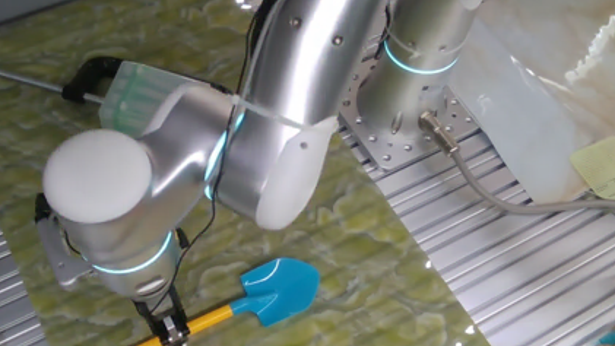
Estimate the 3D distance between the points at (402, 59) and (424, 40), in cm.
5.9
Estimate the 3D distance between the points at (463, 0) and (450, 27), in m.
0.054
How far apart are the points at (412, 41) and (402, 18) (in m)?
0.039
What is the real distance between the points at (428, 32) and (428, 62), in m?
0.061
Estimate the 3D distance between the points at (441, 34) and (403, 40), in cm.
6.1
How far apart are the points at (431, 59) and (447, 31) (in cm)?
6.0
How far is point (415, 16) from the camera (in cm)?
100.0
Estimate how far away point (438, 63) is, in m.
1.065
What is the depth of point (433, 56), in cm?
104.7
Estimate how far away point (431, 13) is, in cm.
98.0
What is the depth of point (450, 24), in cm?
98.9
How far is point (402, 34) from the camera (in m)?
1.039
